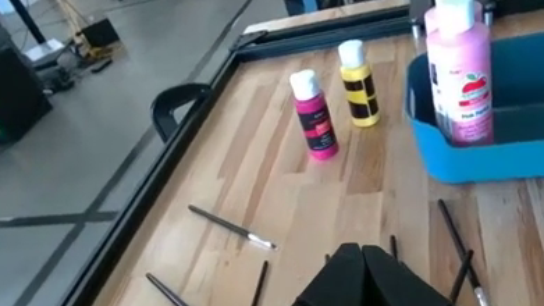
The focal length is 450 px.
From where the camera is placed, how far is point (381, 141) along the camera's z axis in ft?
1.664

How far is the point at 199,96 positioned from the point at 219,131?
9.1cm

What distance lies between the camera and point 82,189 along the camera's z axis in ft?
8.063

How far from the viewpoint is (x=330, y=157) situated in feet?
1.684

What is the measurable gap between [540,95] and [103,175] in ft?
7.826

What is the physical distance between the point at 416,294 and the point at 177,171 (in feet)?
1.771

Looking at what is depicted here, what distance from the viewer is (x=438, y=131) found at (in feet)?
1.210

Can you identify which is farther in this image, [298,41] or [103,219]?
[103,219]

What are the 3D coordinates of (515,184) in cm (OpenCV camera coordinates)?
(22.2, 2.8, 38.9)

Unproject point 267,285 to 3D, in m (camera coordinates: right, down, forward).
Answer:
(-0.003, 0.117, 0.389)

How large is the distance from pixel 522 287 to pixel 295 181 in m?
0.257

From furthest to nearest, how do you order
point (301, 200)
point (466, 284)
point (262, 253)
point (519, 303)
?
point (301, 200) > point (262, 253) > point (466, 284) > point (519, 303)

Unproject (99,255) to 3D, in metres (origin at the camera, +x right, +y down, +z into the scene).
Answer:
(-0.177, 0.106, 0.477)

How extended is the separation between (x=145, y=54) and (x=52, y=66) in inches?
31.01

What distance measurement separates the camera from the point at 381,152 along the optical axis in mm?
490

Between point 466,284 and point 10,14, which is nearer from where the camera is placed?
point 466,284

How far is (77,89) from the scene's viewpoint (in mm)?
3796

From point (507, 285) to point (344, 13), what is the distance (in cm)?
66.3

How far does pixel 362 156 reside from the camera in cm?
49.7

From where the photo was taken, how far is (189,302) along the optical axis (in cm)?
40.3

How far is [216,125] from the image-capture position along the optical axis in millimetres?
666

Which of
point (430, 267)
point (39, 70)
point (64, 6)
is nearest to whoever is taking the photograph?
point (430, 267)

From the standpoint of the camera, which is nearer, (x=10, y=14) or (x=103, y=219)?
(x=103, y=219)
